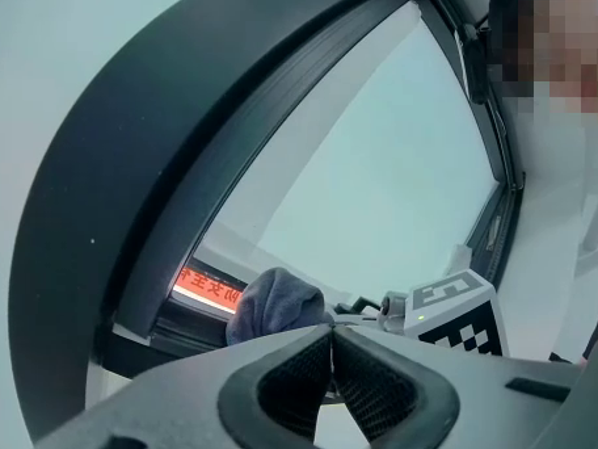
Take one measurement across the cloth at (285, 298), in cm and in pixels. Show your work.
Real size ≈ 8.4 cm
Edge pixels: (236, 310), (319, 290)
Apparent size = sqrt((319 - 236)^2 + (310 - 290)^2) = 85 px
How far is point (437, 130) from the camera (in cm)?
46.7
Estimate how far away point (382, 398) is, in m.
0.063
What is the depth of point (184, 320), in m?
0.147
